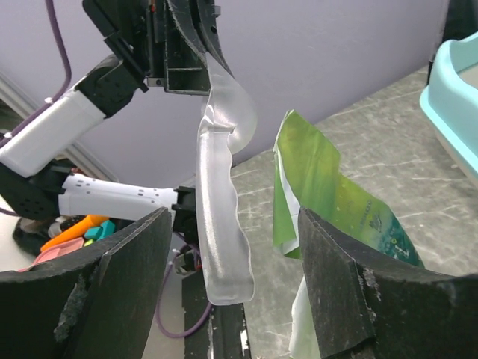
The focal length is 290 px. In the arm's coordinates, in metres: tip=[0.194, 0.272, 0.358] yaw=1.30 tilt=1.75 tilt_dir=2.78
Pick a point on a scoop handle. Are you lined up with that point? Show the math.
Scoop handle: pixel (220, 224)
Spot straight below the gripper: (236, 217)
Offset right in the picture ≈ -0.007 m
Offset up in the picture ≈ -0.004 m
Picture right, in the arm's axes = (cos(yaw), sin(yaw)) = (cos(1.30), sin(1.30)) = (0.267, 0.964)
Picture up, in the arm's axes = (-sin(yaw), cos(yaw)) = (-0.964, 0.267)
Move = offset right × picture right + offset up × picture up = -0.007 × (0.267, 0.964) + (-0.004) × (-0.964, 0.267) = (0.002, -0.008) m
Target = tip + move = (0.194, 0.272) + (0.002, -0.008) = (0.196, 0.264) m
Length of the move = √(0.002² + (-0.008)²) = 0.008 m
Lined up (within 0.02 m)? 0.008 < 0.02, so yes
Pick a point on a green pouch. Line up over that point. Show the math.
Green pouch: pixel (321, 194)
Spot straight below the gripper: (236, 217)
Offset right in the picture ≈ 0.035 m
Offset up in the picture ≈ 0.087 m
Picture right, in the arm's axes = (cos(yaw), sin(yaw)) = (cos(1.30), sin(1.30)) = (0.267, 0.964)
Picture up, in the arm's axes = (-sin(yaw), cos(yaw)) = (-0.964, 0.267)
Move = offset right × picture right + offset up × picture up = 0.035 × (0.267, 0.964) + 0.087 × (-0.964, 0.267) = (-0.075, 0.057) m
Target = tip + move = (0.194, 0.272) + (-0.075, 0.057) = (0.119, 0.329) m
Length of the move = √((-0.075)² + 0.057²) = 0.094 m
Lined up before the move (within 0.02 m)? 0.094 ≥ 0.02, so no
